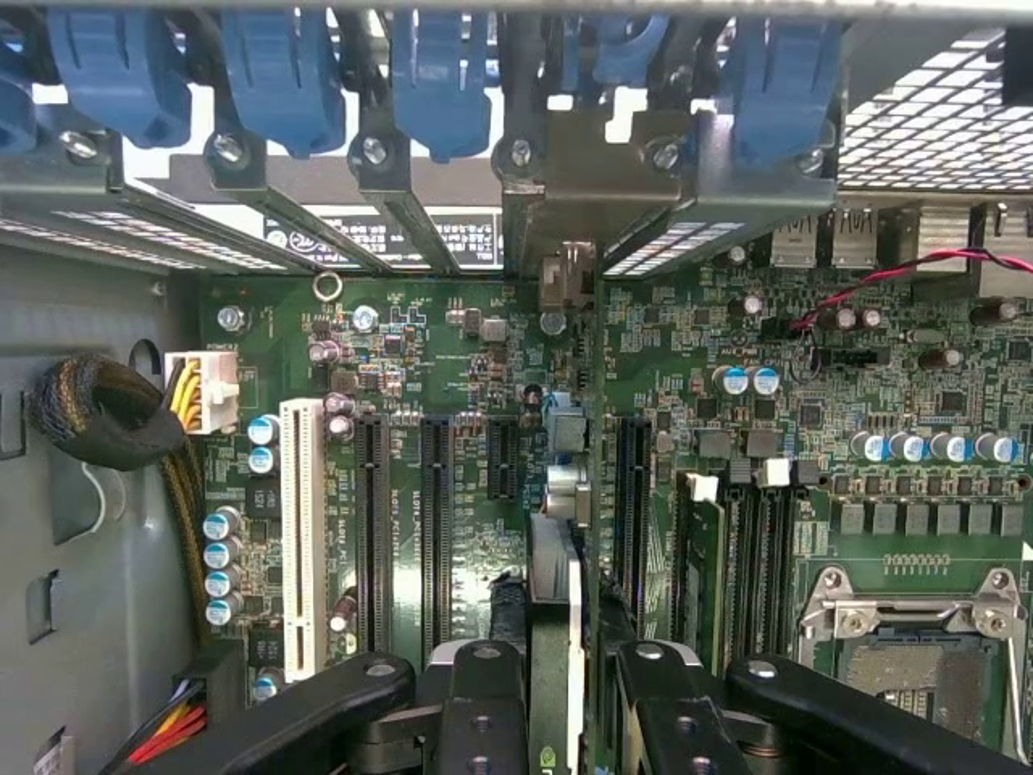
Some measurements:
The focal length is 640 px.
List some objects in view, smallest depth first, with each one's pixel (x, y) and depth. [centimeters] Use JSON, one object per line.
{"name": "blue plastic clip", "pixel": [284, 79], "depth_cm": 7.3}
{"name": "blue plastic clip", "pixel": [125, 70], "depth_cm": 7.4}
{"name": "blue plastic clip", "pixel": [780, 81], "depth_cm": 7.5}
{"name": "blue plastic clip", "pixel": [441, 102], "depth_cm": 7.6}
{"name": "white power connector", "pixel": [218, 385], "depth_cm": 18.2}
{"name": "white PCI slot", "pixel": [302, 420], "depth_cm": 18.8}
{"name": "silver capacitor", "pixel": [218, 554], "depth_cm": 19.4}
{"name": "silver capacitor", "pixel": [911, 448], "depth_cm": 19.4}
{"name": "silver capacitor", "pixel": [995, 448], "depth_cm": 19.5}
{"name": "silver capacitor", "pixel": [218, 583], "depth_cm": 19.5}
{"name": "silver capacitor", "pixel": [221, 523], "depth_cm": 19.5}
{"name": "silver capacitor", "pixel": [864, 444], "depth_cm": 19.5}
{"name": "black expansion slot", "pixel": [633, 472], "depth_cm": 19.5}
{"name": "silver capacitor", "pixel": [218, 612], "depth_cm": 19.6}
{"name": "silver capacitor", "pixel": [945, 446], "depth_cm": 19.6}
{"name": "black expansion slot", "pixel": [502, 431], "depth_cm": 19.7}
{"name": "green motherboard", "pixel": [851, 502], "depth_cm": 20.0}
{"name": "black expansion slot", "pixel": [436, 485], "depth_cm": 20.1}
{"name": "black expansion slot", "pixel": [373, 525], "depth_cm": 20.1}

